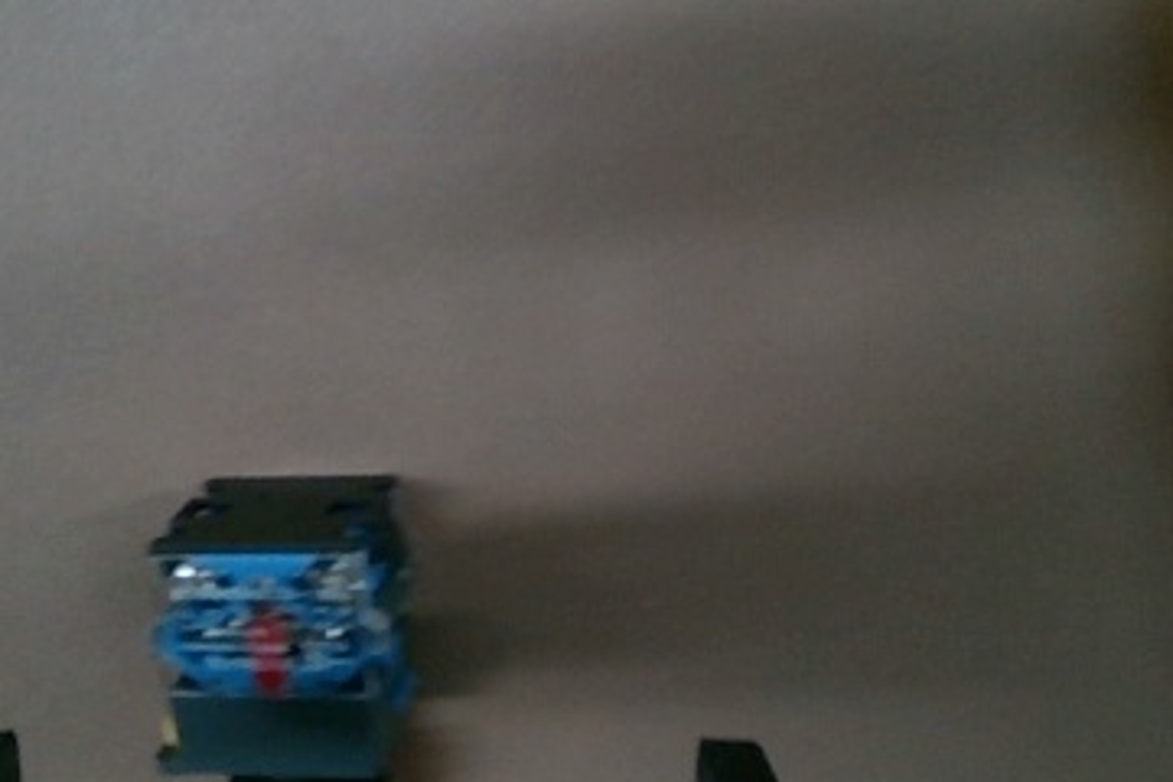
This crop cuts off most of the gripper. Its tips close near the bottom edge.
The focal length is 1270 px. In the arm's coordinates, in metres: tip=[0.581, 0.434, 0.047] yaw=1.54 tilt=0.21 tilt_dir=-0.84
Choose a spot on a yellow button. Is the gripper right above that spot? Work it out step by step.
Yellow button: at (288, 751)
Spot straight below the gripper: (413, 646)
Error right in the picture ≈ -0.018 m
Error up in the picture ≈ -0.014 m
Picture right, in the arm's axes = (cos(yaw), sin(yaw)) = (cos(1.54), sin(1.54)) = (0.031, 1.000)
Picture up, in the arm's axes = (-sin(yaw), cos(yaw)) = (-1.000, 0.031)
Move = error right * picture right + error up * picture up = -0.018 * (0.031, 1.000) + (-0.014) * (-1.000, 0.031) = (0.013, -0.018) m
New position = tip + move = (0.581, 0.434) + (0.013, -0.018) = (0.594, 0.416) m
Length of the move = sqrt(0.013^2 + (-0.018)^2) = 0.022 m
Lined up (within 0.02 m)? 0.022 >= 0.02, so no
